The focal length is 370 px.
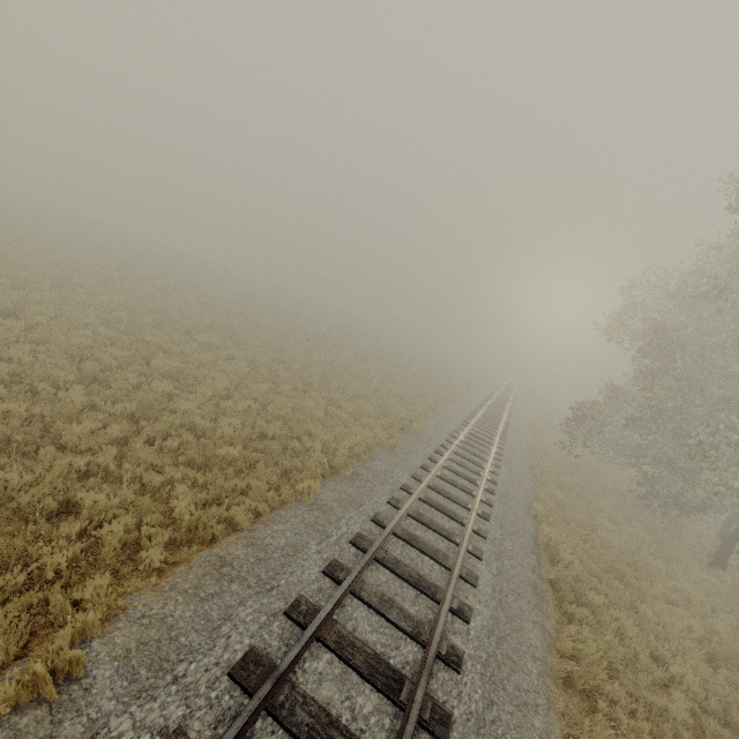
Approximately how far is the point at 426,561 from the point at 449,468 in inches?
224

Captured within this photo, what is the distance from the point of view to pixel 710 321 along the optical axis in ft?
56.2

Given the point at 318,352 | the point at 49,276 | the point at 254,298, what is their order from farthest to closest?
the point at 254,298 > the point at 318,352 > the point at 49,276

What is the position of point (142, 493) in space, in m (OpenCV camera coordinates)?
(-4.49, 2.46, 7.32)

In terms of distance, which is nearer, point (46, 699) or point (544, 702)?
point (46, 699)

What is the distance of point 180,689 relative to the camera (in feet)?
12.9

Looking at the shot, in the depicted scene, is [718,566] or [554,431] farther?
[554,431]

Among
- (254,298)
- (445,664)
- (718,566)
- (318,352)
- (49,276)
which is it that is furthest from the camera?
(254,298)

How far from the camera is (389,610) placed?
593 cm

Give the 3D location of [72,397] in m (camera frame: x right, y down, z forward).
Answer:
(-6.81, 0.65, 8.46)

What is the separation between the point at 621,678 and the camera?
23.5ft

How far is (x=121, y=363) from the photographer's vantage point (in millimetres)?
11672

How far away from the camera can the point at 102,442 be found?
7914 millimetres

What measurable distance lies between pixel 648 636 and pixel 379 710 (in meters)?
7.68

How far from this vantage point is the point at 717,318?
640 inches

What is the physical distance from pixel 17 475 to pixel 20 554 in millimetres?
1904

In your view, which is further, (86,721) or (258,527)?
(258,527)

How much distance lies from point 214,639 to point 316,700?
1.45 metres

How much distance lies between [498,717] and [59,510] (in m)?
7.51

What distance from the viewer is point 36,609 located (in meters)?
4.27

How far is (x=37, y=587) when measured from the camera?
463 cm
